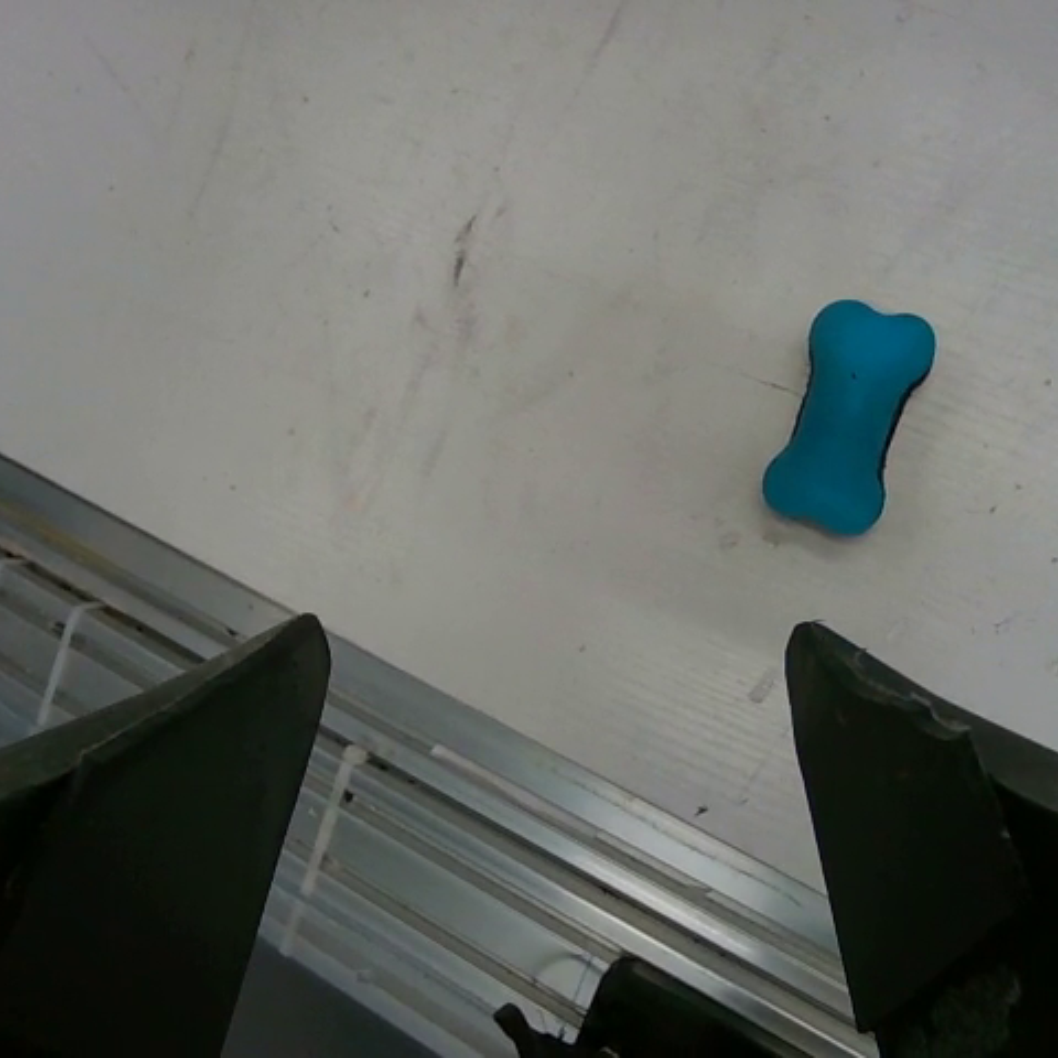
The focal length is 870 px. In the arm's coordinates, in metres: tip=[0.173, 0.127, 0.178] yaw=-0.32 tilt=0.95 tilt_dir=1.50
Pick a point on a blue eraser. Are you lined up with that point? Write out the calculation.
Blue eraser: at (871, 358)
Where the gripper would land if lowered straight down: (724, 598)
Offset right in the picture ≈ 0.051 m
Offset up in the picture ≈ 0.078 m
Picture right, in the arm's axes = (cos(yaw), sin(yaw)) = (cos(-0.32), sin(-0.32)) = (0.949, -0.315)
Picture up, in the arm's axes = (-sin(yaw), cos(yaw)) = (0.315, 0.949)
Move = offset right × picture right + offset up × picture up = 0.051 × (0.949, -0.315) + 0.078 × (0.315, 0.949) = (0.073, 0.058) m
Target = tip + move = (0.173, 0.127) + (0.073, 0.058) = (0.246, 0.185) m
Length of the move = √(0.073² + 0.058²) = 0.093 m
Lined up (within 0.02 m)? 0.093 ≥ 0.02, so no
